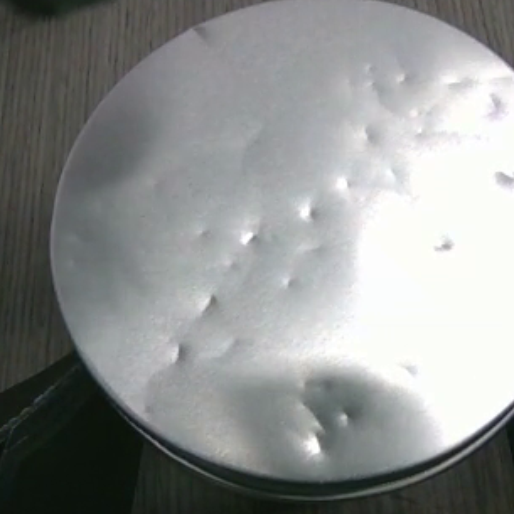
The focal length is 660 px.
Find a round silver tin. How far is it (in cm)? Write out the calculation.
Location: (319, 214)
Endpoints: (182, 35), (462, 456)
Size in the image = sqrt((462 - 182)^2 + (456 - 35)^2) = 506 px
Actual size: about 8.1 cm
Depth = focal length * actual size / size in the image = 660 * 8.1 / 506 = 10.6 cm
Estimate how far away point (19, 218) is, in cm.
17.7
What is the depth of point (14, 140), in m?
0.187
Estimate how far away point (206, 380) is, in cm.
9.1
